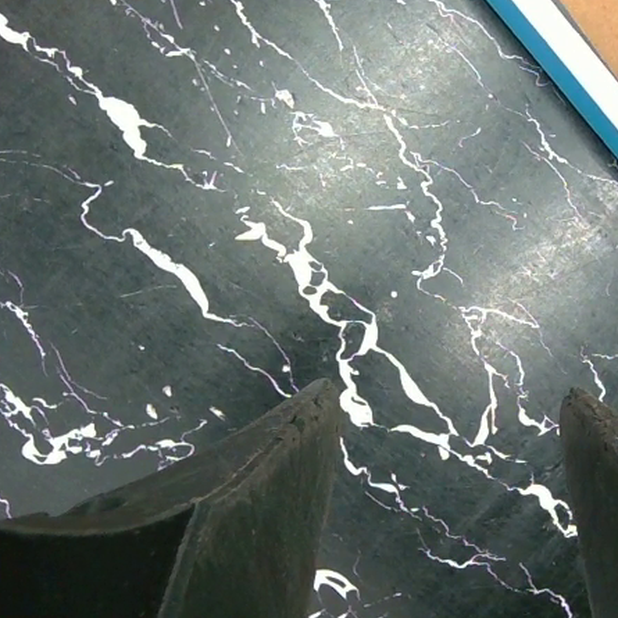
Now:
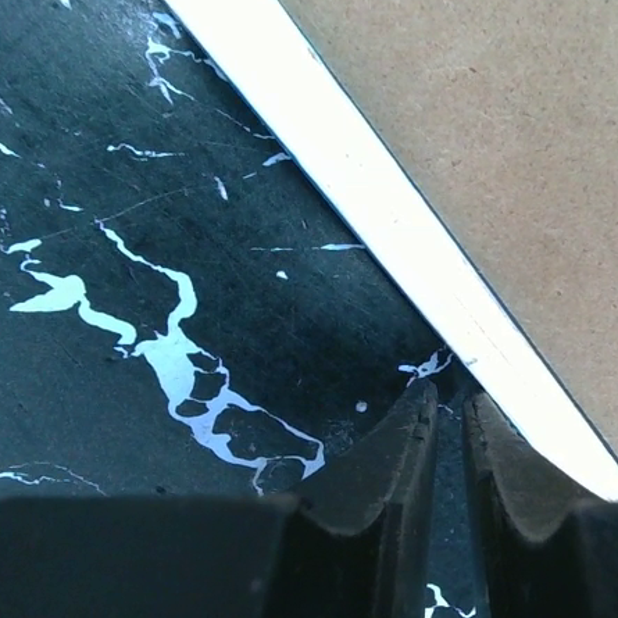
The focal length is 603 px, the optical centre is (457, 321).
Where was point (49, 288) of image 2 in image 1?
[250, 230]
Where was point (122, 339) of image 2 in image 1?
[279, 253]
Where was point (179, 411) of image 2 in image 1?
[304, 292]
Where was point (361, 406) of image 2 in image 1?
[394, 293]
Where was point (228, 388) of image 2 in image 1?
[327, 280]
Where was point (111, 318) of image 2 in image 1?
[274, 242]
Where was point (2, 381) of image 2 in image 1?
[229, 272]
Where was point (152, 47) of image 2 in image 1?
[294, 125]
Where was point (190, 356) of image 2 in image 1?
[309, 262]
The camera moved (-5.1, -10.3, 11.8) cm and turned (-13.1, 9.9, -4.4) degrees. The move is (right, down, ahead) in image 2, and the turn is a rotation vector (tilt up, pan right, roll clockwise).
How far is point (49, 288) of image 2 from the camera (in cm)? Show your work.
Match in image 1: (250, 230)
Lens distortion: small
With the camera's turn undone = (250, 230) rotated by (13.1, -9.9, 4.4) degrees = (119, 44)
Shift in y = 44 - 288 = -244 px
Pixels from centre = 44 - 321 = -277 px
Depth = (focal length · move down - pixels from centre · move ahead) / shift = (603 · (-10.3) - (-277) · 11.8) / (-244) = (-6210.9 - (-3268.6)) / (-244) = -2942.3 / (-244) = 12.1 cm
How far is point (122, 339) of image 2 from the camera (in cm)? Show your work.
Match in image 1: (279, 253)
Lens distortion: small
With the camera's turn undone = (279, 253) rotated by (13.1, -9.9, 4.4) degrees = (156, 76)
Shift in y = 76 - 339 = -263 px
Pixels from centre = 76 - 321 = -245 px
Depth = (focal length · move down - pixels from centre · move ahead) / shift = (603 · (-10.3) - (-245) · 11.8) / (-263) = (-6210.9 - (-2891)) / (-263) = -3319.9 / (-263) = 12.6 cm
